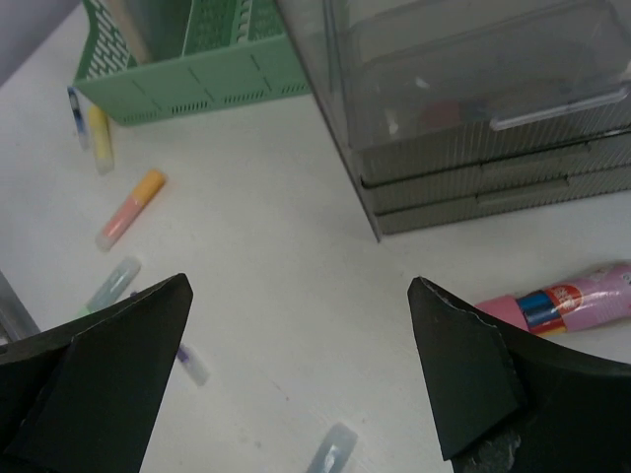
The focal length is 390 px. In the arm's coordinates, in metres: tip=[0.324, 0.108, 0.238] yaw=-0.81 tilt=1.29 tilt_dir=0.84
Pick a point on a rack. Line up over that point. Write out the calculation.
Rack: pixel (188, 59)
Where the gripper would land: (370, 352)
Offset right in the picture ≈ -0.181 m
Offset up in the picture ≈ 0.316 m
Picture right, in the arm's axes = (cos(yaw), sin(yaw)) = (cos(-0.81), sin(-0.81)) = (0.689, -0.724)
Picture up, in the arm's axes = (-sin(yaw), cos(yaw)) = (0.724, 0.689)
Move = offset right · picture right + offset up · picture up = -0.181 · (0.689, -0.724) + 0.316 · (0.724, 0.689) = (0.104, 0.349) m
Goal = tip + move = (0.324, 0.108) + (0.104, 0.349) = (0.428, 0.457) m
Length of the move = √(0.104² + 0.349²) = 0.364 m
Lined up to begin with (within 0.02 m)? 0.364 ≥ 0.02, so no
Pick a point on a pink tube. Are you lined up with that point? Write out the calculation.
Pink tube: pixel (567, 297)
Where the gripper would land: (370, 352)
Offset right in the picture ≈ 0.154 m
Offset up in the picture ≈ 0.031 m
Picture right, in the arm's axes = (cos(yaw), sin(yaw)) = (cos(-0.81), sin(-0.81)) = (0.689, -0.724)
Picture up, in the arm's axes = (-sin(yaw), cos(yaw)) = (0.724, 0.689)
Move = offset right · picture right + offset up · picture up = 0.154 · (0.689, -0.724) + 0.031 · (0.724, 0.689) = (0.129, -0.090) m
Goal = tip + move = (0.324, 0.108) + (0.129, -0.090) = (0.453, 0.018) m
Length of the move = √(0.129² + (-0.090)²) = 0.157 m
Lined up (within 0.02 m)? 0.157 ≥ 0.02, so no
